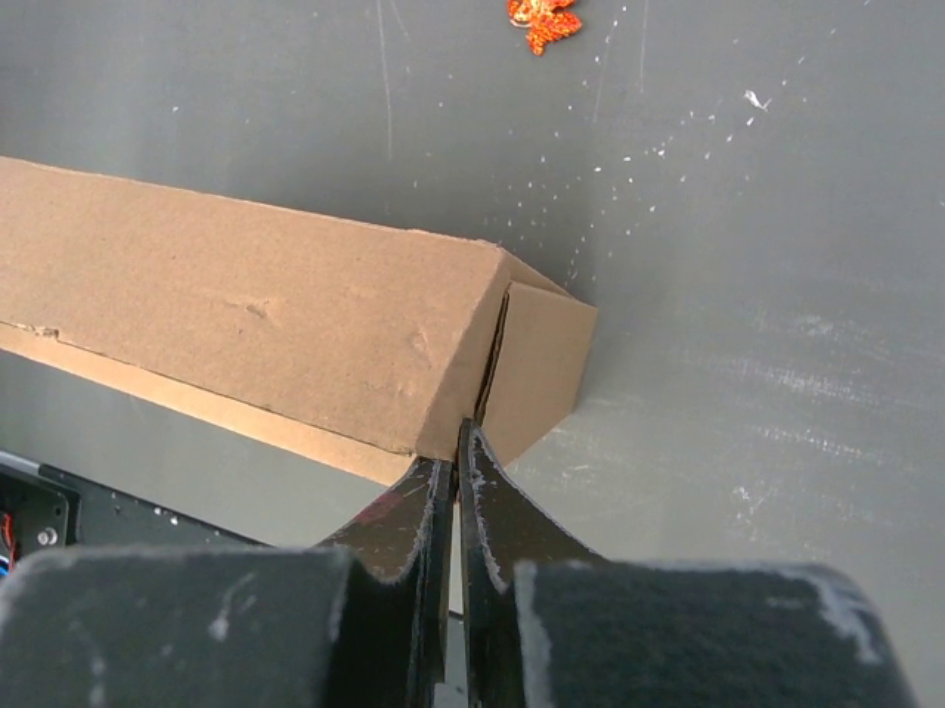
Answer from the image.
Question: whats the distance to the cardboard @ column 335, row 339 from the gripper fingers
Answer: Approximately 0.041 meters

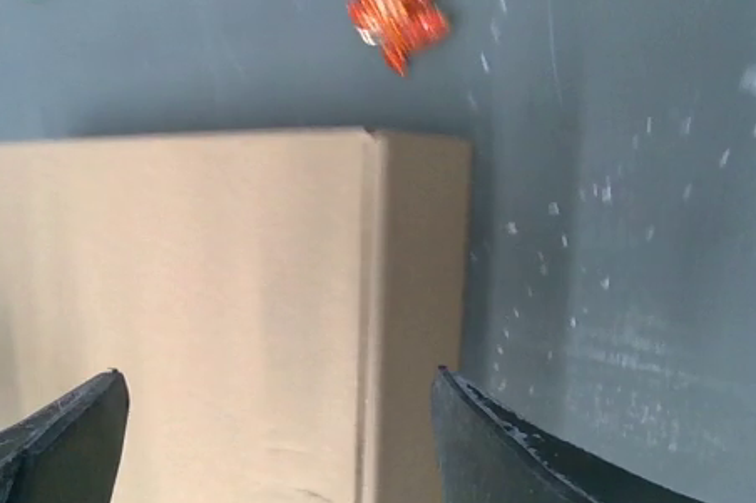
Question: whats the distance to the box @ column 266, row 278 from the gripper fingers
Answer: Approximately 0.078 meters

